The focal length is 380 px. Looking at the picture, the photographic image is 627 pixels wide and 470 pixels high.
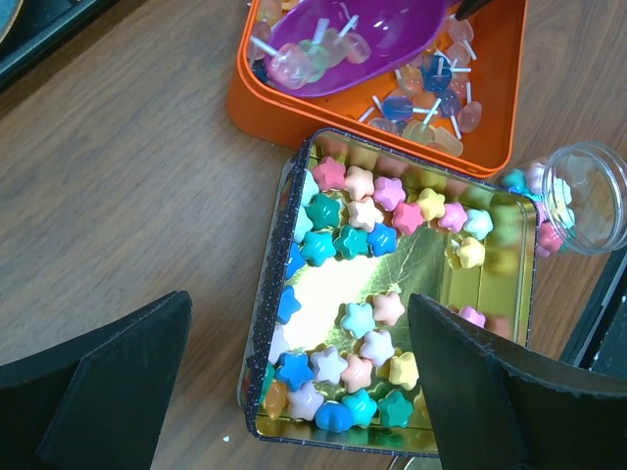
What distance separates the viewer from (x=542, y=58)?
1.176 feet

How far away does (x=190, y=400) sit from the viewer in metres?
0.223

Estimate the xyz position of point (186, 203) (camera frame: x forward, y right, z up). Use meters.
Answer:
(0.234, -0.082, 0.022)

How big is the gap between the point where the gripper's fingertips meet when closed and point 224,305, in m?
0.102

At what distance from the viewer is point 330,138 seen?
22.5 centimetres

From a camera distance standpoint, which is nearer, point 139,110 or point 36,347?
point 36,347

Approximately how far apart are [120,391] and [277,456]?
0.174 metres

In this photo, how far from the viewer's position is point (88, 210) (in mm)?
215

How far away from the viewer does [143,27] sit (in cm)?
23.7

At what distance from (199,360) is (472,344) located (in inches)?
7.05

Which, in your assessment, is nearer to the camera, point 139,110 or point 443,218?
point 139,110

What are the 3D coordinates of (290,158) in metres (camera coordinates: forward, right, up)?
(0.247, -0.019, 0.052)

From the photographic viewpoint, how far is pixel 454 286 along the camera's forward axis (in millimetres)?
286

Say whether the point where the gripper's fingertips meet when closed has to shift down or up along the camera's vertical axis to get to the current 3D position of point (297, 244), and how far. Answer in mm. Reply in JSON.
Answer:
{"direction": "up", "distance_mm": 21}

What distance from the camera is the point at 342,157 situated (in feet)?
0.816

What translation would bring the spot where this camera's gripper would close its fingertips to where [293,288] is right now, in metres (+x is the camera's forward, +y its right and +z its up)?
(0.095, -0.009, -0.007)

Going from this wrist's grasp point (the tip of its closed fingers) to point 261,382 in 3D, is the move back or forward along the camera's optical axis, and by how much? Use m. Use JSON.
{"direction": "forward", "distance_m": 0.037}

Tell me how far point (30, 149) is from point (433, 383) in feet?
0.772

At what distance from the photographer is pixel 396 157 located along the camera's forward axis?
0.238 meters

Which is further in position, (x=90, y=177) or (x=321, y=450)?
(x=321, y=450)

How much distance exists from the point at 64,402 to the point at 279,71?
0.196 metres

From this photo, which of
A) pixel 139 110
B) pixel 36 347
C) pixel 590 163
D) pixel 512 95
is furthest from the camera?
pixel 590 163

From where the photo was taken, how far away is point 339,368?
0.235 metres

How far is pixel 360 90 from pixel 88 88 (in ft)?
0.581

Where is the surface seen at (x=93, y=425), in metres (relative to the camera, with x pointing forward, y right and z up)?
(0.083, -0.050, -0.041)

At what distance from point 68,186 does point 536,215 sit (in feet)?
0.965

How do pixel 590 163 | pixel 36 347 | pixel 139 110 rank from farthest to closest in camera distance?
1. pixel 590 163
2. pixel 139 110
3. pixel 36 347
